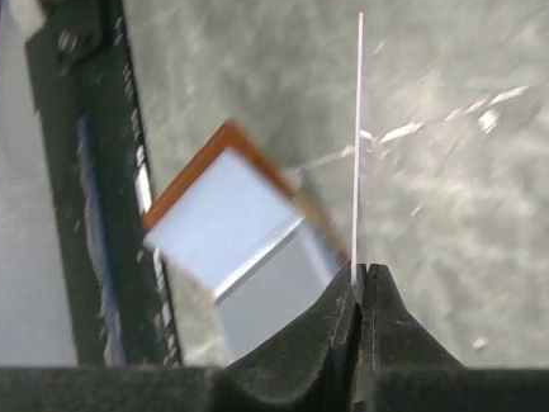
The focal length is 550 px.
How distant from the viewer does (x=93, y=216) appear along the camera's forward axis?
47.0 centimetres

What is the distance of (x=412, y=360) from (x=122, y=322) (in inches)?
15.91

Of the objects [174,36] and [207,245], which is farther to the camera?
[174,36]

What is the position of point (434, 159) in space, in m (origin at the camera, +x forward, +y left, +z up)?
(0.277, -0.083, 0.024)

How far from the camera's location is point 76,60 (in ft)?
1.560

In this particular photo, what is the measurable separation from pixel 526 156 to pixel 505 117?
22mm

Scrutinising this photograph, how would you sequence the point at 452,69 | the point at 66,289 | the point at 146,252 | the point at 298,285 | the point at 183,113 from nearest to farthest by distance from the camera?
the point at 452,69 → the point at 298,285 → the point at 183,113 → the point at 146,252 → the point at 66,289

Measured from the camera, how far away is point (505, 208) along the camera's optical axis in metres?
0.252

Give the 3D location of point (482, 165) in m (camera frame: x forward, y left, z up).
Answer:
(0.259, -0.103, 0.020)

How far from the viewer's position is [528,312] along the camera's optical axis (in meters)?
0.245

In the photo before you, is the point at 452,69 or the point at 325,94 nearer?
the point at 452,69

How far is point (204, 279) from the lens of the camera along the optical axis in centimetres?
36.6

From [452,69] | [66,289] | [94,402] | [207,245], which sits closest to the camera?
[94,402]

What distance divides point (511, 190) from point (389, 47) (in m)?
0.104

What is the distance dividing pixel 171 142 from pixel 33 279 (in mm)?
212

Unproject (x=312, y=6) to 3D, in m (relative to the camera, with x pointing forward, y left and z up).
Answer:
(0.328, -0.023, 0.118)

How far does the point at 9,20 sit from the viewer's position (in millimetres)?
554

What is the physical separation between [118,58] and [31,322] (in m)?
0.251

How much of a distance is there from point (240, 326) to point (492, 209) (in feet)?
0.554

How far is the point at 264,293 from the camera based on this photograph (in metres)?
0.331

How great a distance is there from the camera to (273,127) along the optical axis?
350 millimetres

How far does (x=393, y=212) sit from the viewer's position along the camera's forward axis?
294mm

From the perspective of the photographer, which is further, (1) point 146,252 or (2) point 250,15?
(1) point 146,252
